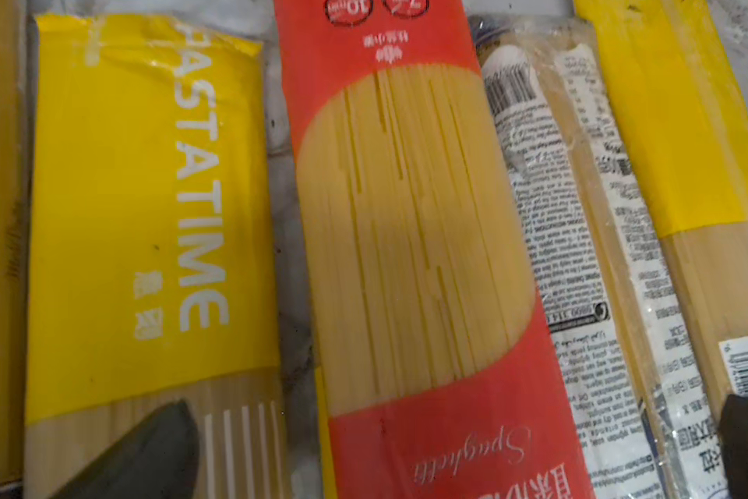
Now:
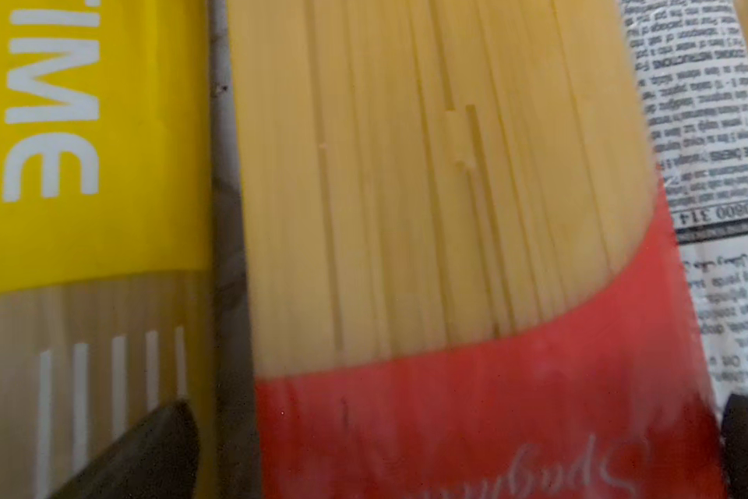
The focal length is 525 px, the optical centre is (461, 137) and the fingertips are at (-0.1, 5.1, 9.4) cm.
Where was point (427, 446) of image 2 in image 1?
[421, 439]
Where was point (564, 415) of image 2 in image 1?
[489, 417]
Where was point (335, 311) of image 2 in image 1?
[374, 376]
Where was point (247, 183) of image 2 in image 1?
[320, 313]
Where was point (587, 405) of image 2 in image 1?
[499, 411]
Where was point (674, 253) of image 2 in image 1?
[547, 337]
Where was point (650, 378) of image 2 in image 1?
[532, 396]
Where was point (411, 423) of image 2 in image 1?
[413, 428]
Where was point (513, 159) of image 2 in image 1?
[460, 293]
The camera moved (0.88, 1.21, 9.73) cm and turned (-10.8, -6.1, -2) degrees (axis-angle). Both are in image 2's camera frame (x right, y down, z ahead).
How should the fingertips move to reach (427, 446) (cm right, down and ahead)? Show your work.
In image 1: (421, 439)
Lens distortion: small, but non-square pixels can throw off triangulation
Depth ≈ 7.6 cm
Right of the camera ≈ -0.5 cm
Down from the camera ≈ 4.2 cm
Offset = (right, down, depth) - fingertips = (-0.5, 4.2, 7.6) - (-0.1, 5.1, 9.4) = (-0.4, -0.9, -1.8) cm
Is that point where the fingertips would close? maybe
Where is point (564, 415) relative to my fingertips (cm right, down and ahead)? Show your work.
In image 1: (489, 417)
Lens distortion: small, but non-square pixels can throw off triangulation
Depth ≈ 7.8 cm
Right of the camera ≈ 1.5 cm
Down from the camera ≈ 3.8 cm
Offset = (right, down, depth) - fingertips = (1.5, 3.8, 7.8) - (-0.1, 5.1, 9.4) = (1.6, -1.3, -1.6) cm
Is that point where the fingertips would close? no
